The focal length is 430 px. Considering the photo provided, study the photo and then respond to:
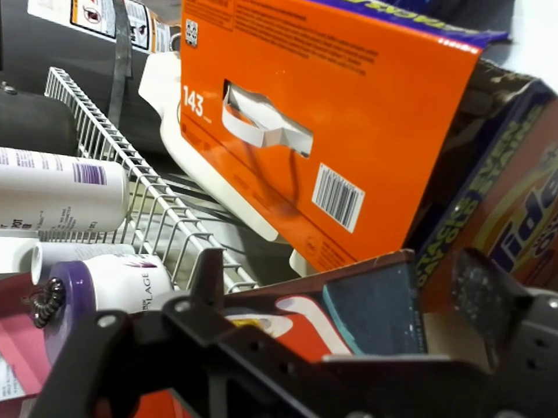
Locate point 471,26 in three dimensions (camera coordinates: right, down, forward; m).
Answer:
(0.216, -0.206, 0.494)

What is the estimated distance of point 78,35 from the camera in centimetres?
107.4

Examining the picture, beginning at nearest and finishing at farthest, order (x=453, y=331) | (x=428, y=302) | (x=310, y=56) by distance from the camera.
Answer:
(x=310, y=56)
(x=428, y=302)
(x=453, y=331)

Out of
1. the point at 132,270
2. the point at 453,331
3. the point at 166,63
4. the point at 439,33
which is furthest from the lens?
the point at 166,63

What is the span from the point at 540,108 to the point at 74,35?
3.725ft

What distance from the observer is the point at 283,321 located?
0.26 meters

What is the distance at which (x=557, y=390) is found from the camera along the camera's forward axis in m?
0.08

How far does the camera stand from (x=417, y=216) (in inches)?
8.81

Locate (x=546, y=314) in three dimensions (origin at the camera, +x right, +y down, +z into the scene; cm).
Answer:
(6.9, 2.7, 11.3)

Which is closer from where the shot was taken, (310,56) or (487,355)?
(310,56)

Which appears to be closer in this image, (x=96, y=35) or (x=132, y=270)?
(x=132, y=270)

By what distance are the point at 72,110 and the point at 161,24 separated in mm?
663

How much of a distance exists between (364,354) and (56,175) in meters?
0.36

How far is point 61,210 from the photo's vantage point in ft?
1.40

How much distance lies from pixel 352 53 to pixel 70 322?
28.2cm

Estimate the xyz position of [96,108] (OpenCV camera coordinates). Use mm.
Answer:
(-280, -154, 642)

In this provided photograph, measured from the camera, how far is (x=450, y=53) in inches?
7.39

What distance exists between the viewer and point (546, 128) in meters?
0.25

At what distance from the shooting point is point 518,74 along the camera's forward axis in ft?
0.72

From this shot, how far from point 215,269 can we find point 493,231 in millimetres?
221

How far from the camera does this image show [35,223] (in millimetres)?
420

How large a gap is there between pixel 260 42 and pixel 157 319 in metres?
0.23

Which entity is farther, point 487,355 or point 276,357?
point 487,355
